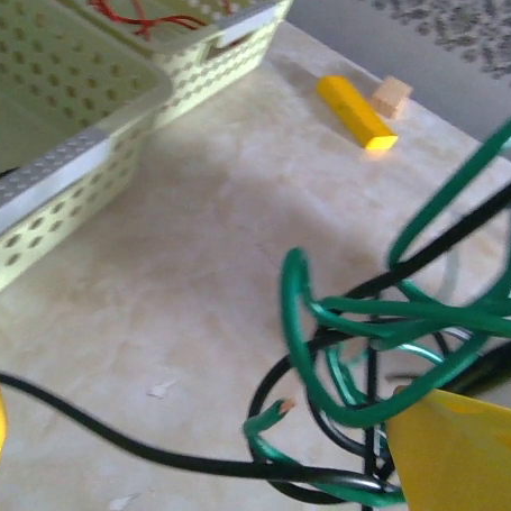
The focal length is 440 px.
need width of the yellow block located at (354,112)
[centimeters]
Best guess: 3.4 centimeters.
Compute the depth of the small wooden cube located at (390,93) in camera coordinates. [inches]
Somewhere near 17.7 inches.
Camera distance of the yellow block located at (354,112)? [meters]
Maybe 0.406 meters.
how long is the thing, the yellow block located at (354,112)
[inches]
3.8 inches end to end.
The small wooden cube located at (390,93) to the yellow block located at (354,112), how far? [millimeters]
It comes to 76 millimeters.
